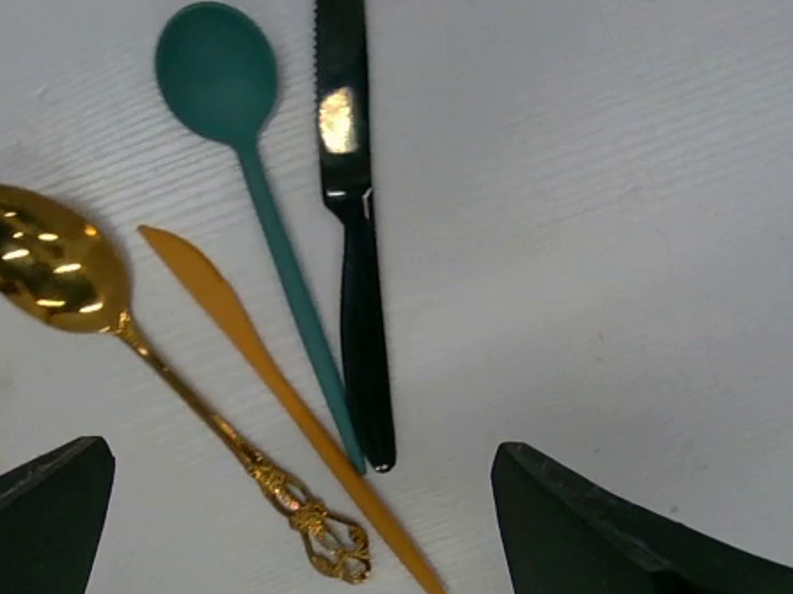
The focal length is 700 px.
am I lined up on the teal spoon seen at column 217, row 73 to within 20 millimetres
Nope.
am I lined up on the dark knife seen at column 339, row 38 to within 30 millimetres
Yep.
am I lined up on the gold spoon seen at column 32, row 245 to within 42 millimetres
Nope.
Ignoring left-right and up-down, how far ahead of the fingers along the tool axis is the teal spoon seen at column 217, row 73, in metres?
About 0.145 metres.
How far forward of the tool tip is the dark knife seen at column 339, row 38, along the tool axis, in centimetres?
About 16.0 centimetres.
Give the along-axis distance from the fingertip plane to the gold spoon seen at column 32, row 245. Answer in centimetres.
About 10.3 centimetres.
